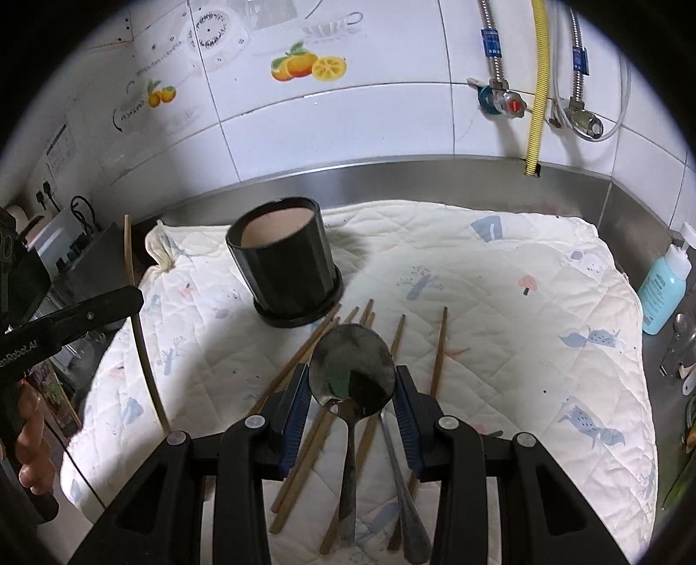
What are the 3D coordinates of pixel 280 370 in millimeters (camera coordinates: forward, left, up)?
(259, 71, -71)

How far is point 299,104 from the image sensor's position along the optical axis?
285 millimetres

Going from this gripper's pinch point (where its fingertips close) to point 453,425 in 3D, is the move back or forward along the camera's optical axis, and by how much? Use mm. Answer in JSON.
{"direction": "back", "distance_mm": 56}

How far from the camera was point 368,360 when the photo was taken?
108 mm

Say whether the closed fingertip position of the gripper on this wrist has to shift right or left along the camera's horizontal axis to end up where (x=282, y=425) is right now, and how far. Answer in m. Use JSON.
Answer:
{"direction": "left", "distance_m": 0.022}

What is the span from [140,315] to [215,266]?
170 millimetres

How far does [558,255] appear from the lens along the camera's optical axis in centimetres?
28.7

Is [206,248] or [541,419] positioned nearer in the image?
[541,419]

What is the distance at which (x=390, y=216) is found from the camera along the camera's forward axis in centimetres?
35.9

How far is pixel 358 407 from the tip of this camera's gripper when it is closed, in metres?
0.026

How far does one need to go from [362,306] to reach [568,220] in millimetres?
361

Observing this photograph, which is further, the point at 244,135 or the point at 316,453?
the point at 244,135

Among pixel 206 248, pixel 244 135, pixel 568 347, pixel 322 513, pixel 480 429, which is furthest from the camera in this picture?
pixel 206 248

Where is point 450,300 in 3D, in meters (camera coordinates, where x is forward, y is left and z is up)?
(0.283, -0.113, -0.001)

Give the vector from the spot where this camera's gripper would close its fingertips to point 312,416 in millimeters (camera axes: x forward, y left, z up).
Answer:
(90, 34, -67)

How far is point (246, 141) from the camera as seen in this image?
1.068 feet

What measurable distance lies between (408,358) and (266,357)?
14.7 cm

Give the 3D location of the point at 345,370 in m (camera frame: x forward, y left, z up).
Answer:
(0.108, 0.002, -0.029)

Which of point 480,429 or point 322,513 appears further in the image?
point 480,429

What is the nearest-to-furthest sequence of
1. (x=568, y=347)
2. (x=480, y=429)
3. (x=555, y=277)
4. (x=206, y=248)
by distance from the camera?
(x=480, y=429)
(x=568, y=347)
(x=555, y=277)
(x=206, y=248)

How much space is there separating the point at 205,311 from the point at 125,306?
9.00 inches

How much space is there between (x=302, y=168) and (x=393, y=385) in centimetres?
34.1

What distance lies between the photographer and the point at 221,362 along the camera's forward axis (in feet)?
0.900

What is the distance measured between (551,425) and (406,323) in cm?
18.1

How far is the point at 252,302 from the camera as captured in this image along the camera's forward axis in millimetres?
335

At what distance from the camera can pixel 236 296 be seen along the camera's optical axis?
1.139 feet

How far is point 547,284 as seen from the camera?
26.6 centimetres
